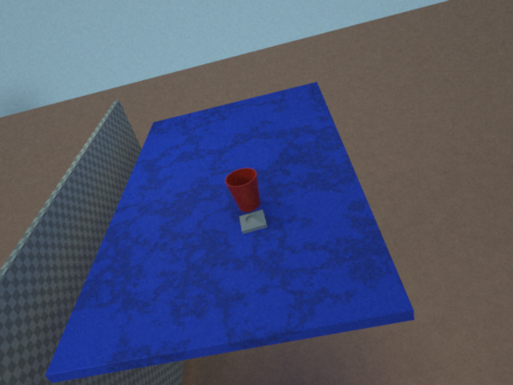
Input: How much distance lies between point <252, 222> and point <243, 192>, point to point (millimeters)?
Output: 77 mm
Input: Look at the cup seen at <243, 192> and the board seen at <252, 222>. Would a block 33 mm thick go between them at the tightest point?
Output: Nope
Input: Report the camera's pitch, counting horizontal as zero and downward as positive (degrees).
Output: 34 deg
